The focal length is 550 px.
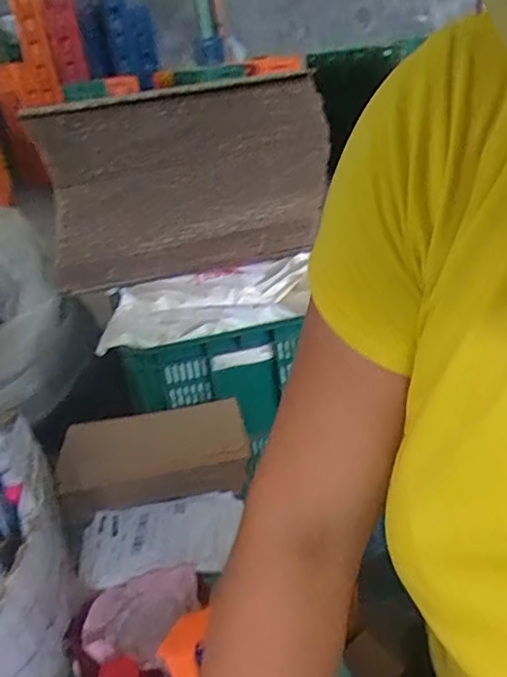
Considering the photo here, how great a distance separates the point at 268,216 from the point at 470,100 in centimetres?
87.6

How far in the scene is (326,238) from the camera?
0.850 ft

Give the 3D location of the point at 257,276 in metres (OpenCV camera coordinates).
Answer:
(0.008, -0.114, 1.026)

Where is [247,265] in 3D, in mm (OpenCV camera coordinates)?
(-12, -142, 1067)

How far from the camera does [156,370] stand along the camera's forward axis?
0.829m

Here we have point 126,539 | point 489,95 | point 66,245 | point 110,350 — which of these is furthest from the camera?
point 66,245

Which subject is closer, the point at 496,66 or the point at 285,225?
the point at 496,66

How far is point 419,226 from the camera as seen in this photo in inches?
8.20

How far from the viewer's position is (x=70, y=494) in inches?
28.56

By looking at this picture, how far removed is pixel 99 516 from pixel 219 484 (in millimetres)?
172

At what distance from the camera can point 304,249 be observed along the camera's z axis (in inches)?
42.76

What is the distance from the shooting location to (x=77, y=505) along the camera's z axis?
73.5cm

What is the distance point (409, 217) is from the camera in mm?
210

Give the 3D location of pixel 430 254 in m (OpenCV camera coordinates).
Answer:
(0.067, -0.032, 0.208)

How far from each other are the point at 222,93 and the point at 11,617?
79.0 cm

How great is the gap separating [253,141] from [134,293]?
34.3 cm

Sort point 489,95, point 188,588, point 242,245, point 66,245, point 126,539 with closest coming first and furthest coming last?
1. point 489,95
2. point 188,588
3. point 126,539
4. point 66,245
5. point 242,245

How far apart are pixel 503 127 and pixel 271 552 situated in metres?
0.236

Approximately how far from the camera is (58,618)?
58.9 cm

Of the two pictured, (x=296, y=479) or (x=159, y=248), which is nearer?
(x=296, y=479)

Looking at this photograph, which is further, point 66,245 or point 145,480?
point 66,245

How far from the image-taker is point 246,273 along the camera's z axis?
40.78 inches

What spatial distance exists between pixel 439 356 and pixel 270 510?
145mm
